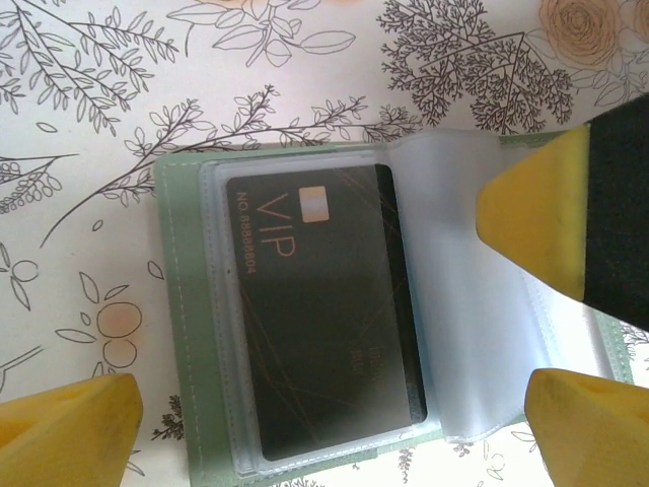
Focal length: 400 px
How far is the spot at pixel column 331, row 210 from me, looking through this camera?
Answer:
The distance between the lens and the spot at pixel column 331, row 210 is 12.5 cm.
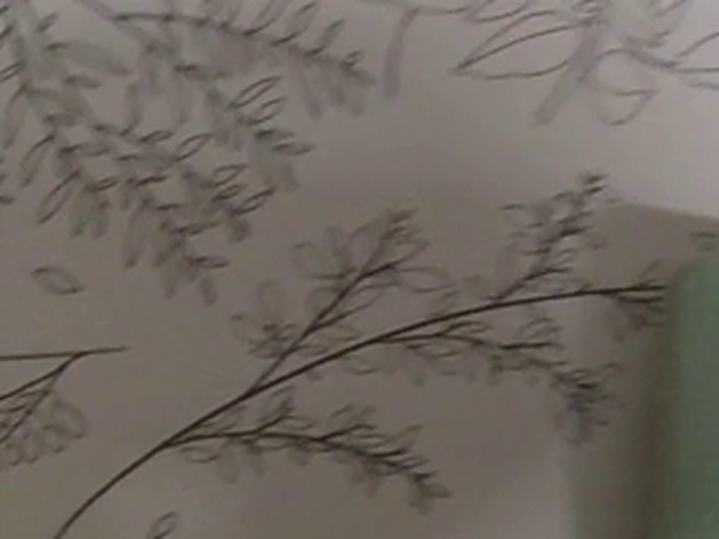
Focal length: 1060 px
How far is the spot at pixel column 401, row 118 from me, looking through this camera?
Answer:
The distance between the lens and the spot at pixel column 401, row 118 is 13.9 cm.
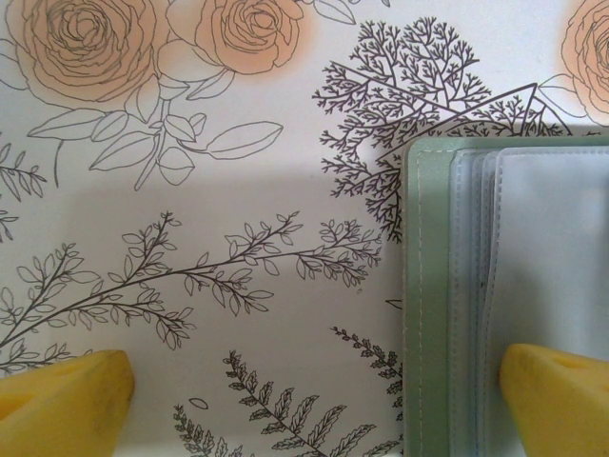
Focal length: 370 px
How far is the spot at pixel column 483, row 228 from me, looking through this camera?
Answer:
The distance between the lens and the spot at pixel column 483, row 228 is 8.9 cm.
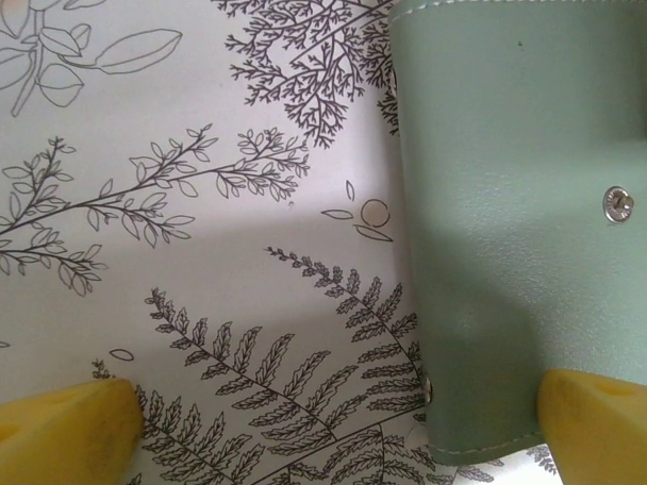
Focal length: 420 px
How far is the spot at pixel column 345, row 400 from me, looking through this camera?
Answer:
The distance between the lens and the spot at pixel column 345, row 400 is 10.2 cm.
